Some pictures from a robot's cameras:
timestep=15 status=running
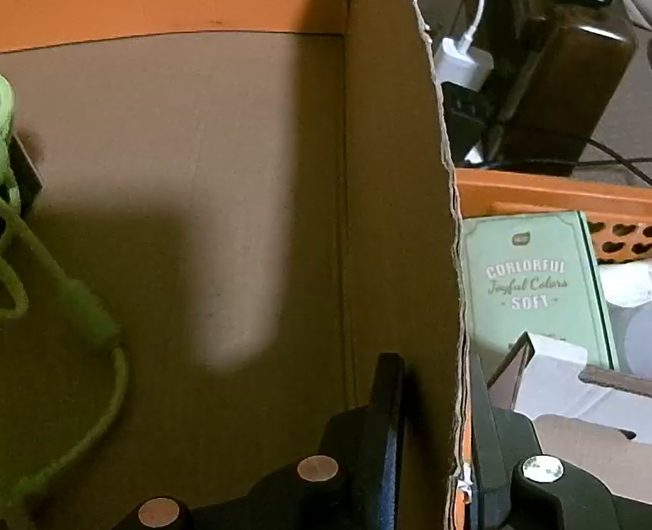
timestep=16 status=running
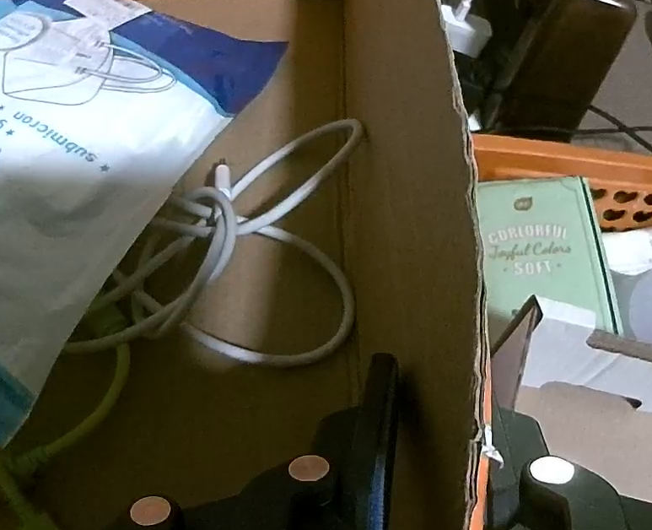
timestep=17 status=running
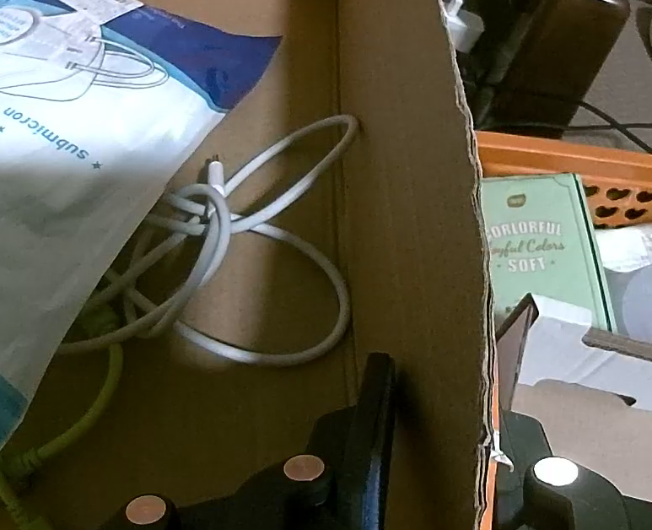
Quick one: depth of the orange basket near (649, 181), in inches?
The camera is 11.7 inches from the orange basket near (649, 181).
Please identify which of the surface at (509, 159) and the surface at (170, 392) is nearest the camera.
That's the surface at (170, 392).
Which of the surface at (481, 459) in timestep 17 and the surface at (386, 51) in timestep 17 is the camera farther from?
I think the surface at (386, 51) in timestep 17.
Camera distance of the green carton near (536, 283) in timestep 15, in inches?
About 10.3 inches.
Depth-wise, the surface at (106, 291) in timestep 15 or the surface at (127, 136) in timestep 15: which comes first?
The nearer one is the surface at (106, 291) in timestep 15.
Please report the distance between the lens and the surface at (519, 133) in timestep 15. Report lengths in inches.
The depth is 15.9 inches.
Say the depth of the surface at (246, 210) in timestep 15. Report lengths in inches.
Roughly 8.1 inches from the viewpoint.
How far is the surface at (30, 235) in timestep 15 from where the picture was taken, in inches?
7.2 inches or so.
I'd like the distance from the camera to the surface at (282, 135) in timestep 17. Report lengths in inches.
Close to 7.9 inches.
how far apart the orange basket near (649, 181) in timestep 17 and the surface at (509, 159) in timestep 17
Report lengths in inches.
About 4.4 inches apart.
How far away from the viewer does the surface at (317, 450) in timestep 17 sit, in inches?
Depth: 3.5 inches.
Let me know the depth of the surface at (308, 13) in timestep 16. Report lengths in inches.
It's roughly 9.5 inches from the lens.
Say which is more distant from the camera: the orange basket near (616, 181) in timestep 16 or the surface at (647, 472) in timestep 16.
the orange basket near (616, 181) in timestep 16
